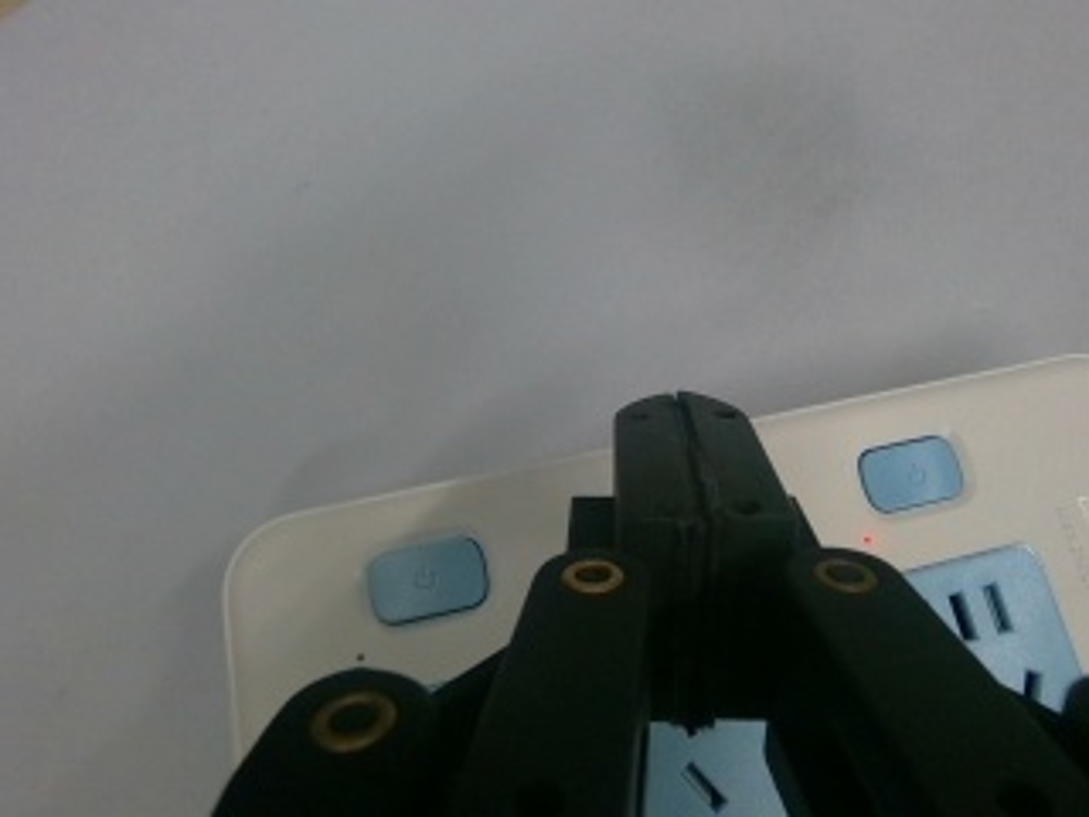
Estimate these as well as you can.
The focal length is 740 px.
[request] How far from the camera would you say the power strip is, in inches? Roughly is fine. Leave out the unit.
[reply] 5
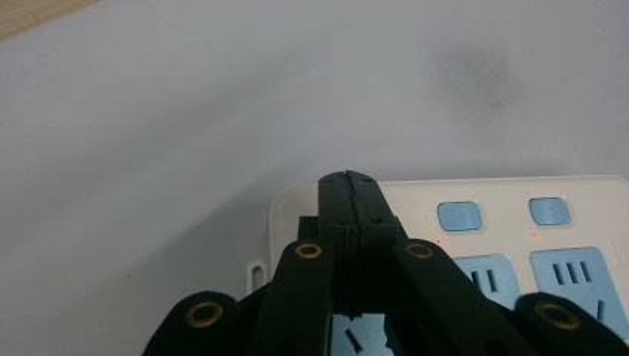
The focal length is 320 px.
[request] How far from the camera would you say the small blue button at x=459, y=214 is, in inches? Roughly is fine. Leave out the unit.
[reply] 5
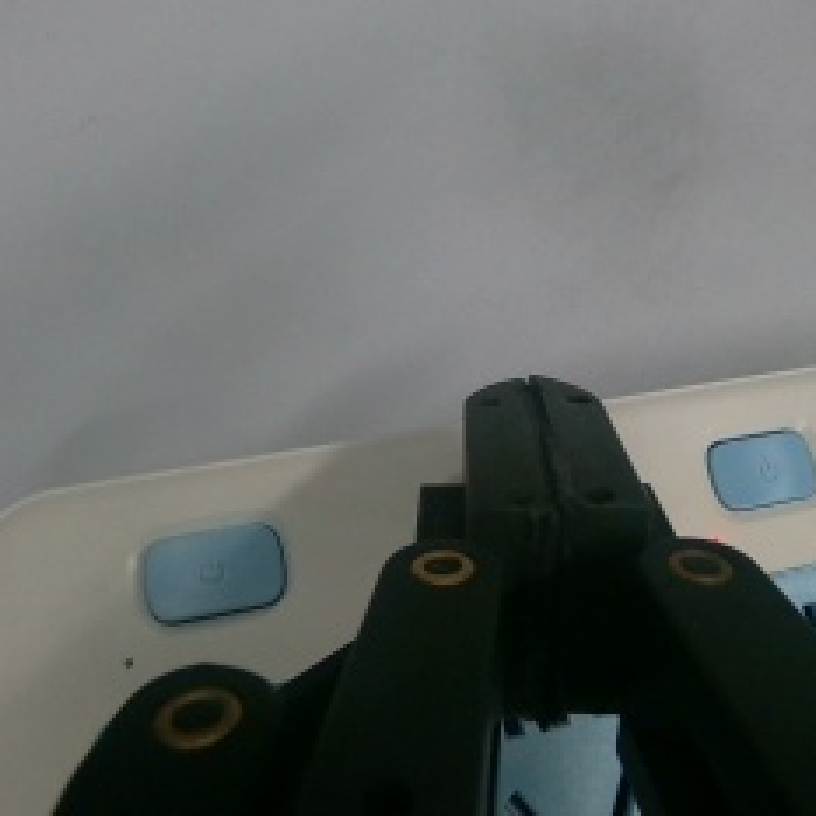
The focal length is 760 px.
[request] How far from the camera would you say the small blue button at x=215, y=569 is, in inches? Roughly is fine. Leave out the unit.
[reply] 4
